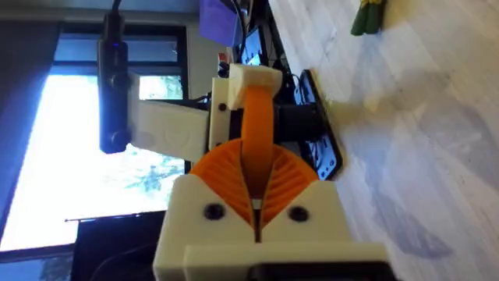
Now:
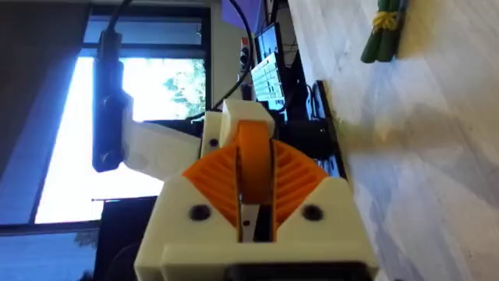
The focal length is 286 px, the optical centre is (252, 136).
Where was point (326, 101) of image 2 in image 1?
[314, 87]
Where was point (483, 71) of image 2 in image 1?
[463, 21]
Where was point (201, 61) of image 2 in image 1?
[177, 77]
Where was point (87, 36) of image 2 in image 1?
[58, 54]
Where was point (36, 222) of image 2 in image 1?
[1, 248]
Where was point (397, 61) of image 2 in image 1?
[383, 32]
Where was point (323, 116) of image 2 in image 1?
[313, 100]
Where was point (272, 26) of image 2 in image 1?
[255, 29]
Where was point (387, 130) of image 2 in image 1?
[377, 100]
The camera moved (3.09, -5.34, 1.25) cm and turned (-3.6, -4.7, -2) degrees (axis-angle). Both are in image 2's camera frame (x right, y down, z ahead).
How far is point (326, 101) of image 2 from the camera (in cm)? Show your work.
Match in image 1: (314, 87)
Lens distortion: small
With the camera's turn undone = (314, 87) rotated by (3.6, 4.7, 2) degrees = (342, 70)
Shift in y = 70 - 101 = -31 px
Pixels from centre = 70 - 136 = -66 px
Depth = (focal length * move down - pixels from centre * move ahead) / shift = (286 * (-5.34) - (-66) * 1.25) / (-31) = (-1527.24 - (-82.5)) / (-31) = -1444.74 / (-31) = 46.6 cm
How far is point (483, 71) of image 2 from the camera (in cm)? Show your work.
Match in image 1: (463, 21)
Lens distortion: small
With the camera's turn undone = (463, 21) rotated by (3.6, 4.7, 2) degrees = (513, -1)
Shift in y = -1 - 71 = -72 px
Pixels from centre = -1 - 136 = -137 px
Depth = (focal length * move down - pixels from centre * move ahead) / shift = (286 * (-5.34) - (-137) * 1.25) / (-72) = (-1527.24 - (-171.25)) / (-72) = -1355.99 / (-72) = 18.8 cm
